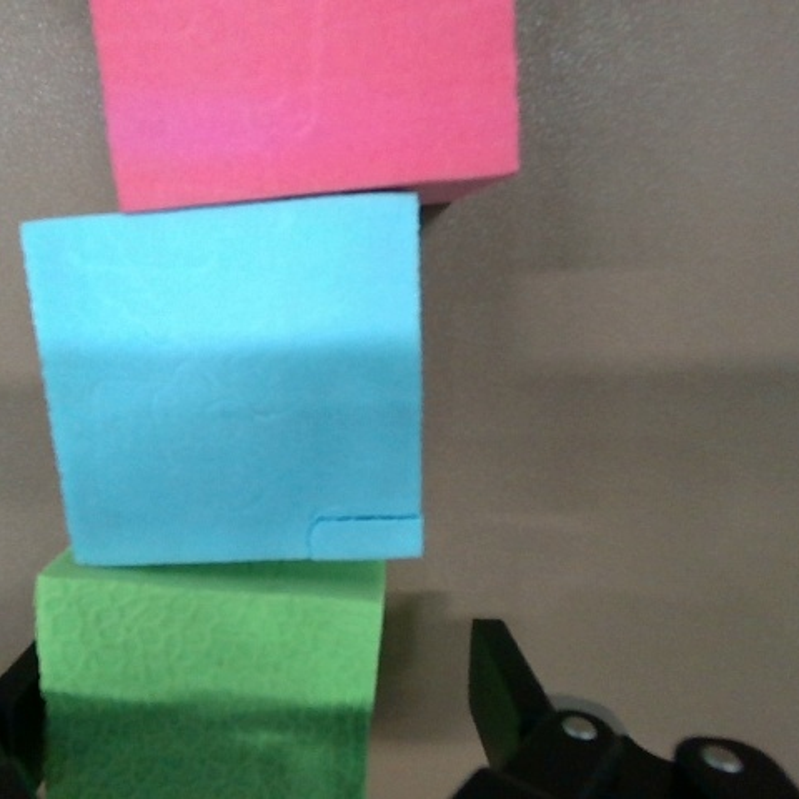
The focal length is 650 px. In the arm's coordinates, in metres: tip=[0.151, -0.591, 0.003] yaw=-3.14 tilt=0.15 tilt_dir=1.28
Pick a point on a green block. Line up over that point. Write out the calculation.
Green block: at (220, 681)
Spot straight below the gripper: (286, 625)
Offset right in the image: about -0.006 m
Offset up in the image: about 0.025 m (measured parallel to the ground, though from here the point appears below the landing spot)
Image right, in the arm's axes = (cos(yaw), sin(yaw)) = (cos(-3.14), sin(-3.14)) = (-1.000, -0.002)
Image up, in the arm's axes = (-sin(yaw), cos(yaw)) = (0.002, -1.000)
Move = offset right * image right + offset up * image up = -0.006 * (-1.000, -0.002) + 0.025 * (0.002, -1.000) = (0.006, -0.025) m
Target = tip + move = (0.151, -0.591) + (0.006, -0.025) = (0.157, -0.616) m
Length of the move = sqrt(0.006^2 + (-0.025)^2) = 0.026 m
Lined up before the move (within 0.02 m)? 0.026 >= 0.02, so no
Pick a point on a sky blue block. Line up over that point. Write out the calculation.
Sky blue block: at (230, 348)
Spot straight below the gripper: (286, 625)
Offset right in the image: about -0.001 m
Offset up in the image: about 0.084 m
Image right, in the arm's axes = (cos(yaw), sin(yaw)) = (cos(-3.14), sin(-3.14)) = (-1.000, -0.002)
Image up, in the arm's axes = (-sin(yaw), cos(yaw)) = (0.002, -1.000)
Move = offset right * image right + offset up * image up = -0.001 * (-1.000, -0.002) + 0.084 * (0.002, -1.000) = (0.001, -0.084) m
Target = tip + move = (0.151, -0.591) + (0.001, -0.084) = (0.152, -0.675) m
Length of the move = sqrt(0.001^2 + (-0.084)^2) = 0.084 m
Lined up before the move (within 0.02 m)? 0.084 >= 0.02, so no
